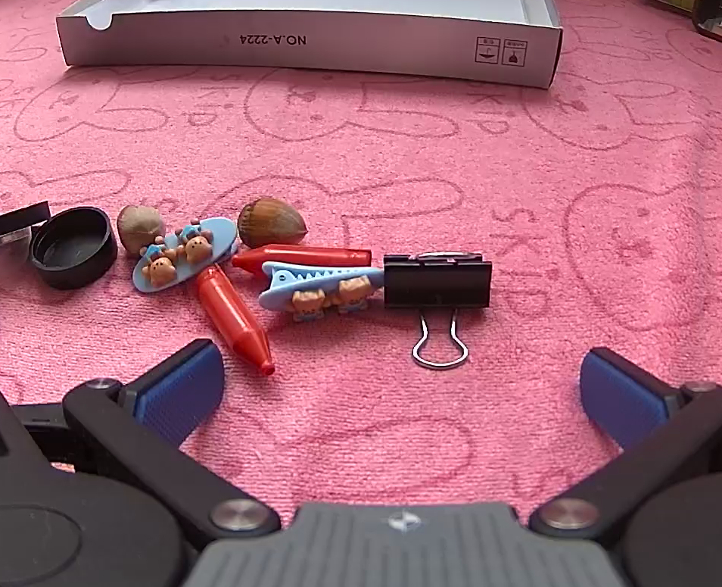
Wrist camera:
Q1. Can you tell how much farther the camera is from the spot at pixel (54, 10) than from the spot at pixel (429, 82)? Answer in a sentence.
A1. The gap is 12.6 centimeters.

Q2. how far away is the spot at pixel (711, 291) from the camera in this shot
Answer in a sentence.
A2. The camera is 17.6 centimeters from the spot at pixel (711, 291).

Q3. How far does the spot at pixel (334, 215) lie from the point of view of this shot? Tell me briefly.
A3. Approximately 21.0 centimeters.

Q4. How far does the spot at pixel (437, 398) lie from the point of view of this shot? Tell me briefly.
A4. Roughly 15.7 centimeters from the viewpoint.

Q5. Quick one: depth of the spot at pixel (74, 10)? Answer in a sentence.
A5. The depth is 29.8 centimeters.

